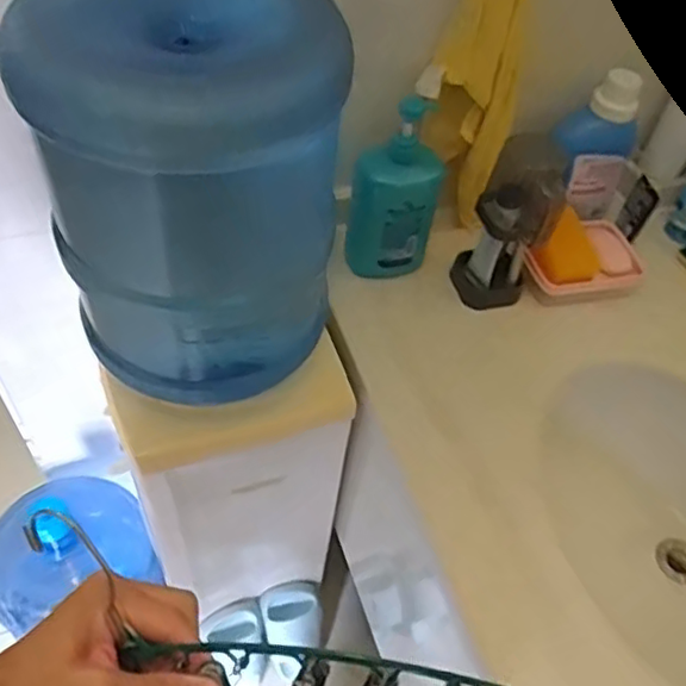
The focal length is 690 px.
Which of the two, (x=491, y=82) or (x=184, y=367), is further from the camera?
(x=491, y=82)

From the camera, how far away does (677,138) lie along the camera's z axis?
0.993 metres

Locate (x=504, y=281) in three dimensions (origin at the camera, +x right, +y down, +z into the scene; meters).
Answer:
(0.202, -0.077, 0.868)

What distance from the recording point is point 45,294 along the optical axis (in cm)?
100.1

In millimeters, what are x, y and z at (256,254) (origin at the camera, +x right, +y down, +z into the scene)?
(-78, -80, 625)

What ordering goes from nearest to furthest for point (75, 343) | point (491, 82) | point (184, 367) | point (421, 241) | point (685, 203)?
point (184, 367) < point (491, 82) < point (421, 241) < point (685, 203) < point (75, 343)

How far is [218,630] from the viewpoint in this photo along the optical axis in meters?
1.169

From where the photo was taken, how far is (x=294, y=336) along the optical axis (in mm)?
706

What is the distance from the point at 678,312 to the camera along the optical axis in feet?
2.994

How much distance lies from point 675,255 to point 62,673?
91.5cm

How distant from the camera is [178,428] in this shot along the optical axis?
753 millimetres

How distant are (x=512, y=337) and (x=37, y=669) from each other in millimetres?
685

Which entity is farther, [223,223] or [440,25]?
[440,25]

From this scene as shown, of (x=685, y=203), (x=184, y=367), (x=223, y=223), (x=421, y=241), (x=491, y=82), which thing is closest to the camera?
(x=223, y=223)

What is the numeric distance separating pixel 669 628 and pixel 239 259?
2.571 feet

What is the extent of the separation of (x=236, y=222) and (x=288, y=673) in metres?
0.970

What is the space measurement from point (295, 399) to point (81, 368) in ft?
1.623

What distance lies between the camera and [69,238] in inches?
22.54

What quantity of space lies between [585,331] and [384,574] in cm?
59.7

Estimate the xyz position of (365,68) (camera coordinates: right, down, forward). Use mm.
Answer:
(25, -309, 780)

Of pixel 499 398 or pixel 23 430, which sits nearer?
pixel 499 398

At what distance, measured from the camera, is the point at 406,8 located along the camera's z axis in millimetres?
738

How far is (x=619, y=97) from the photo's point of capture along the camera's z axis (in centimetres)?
84.5
